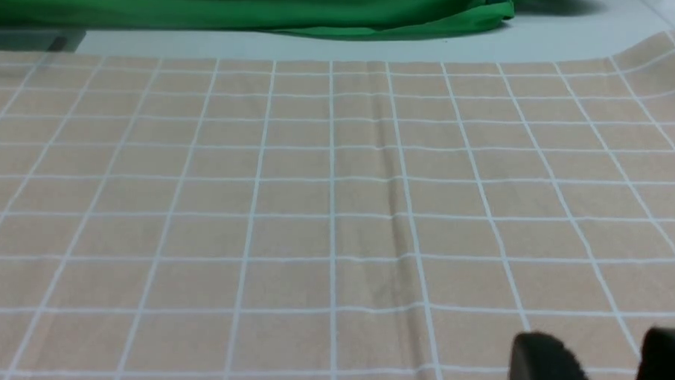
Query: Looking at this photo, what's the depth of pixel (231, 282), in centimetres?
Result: 33.9
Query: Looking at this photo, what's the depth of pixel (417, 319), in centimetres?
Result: 31.4
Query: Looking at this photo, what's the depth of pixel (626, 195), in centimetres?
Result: 38.9
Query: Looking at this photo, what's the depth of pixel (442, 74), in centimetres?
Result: 52.9
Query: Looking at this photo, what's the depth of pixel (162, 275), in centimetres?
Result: 34.5
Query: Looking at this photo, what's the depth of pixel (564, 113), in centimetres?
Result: 47.0
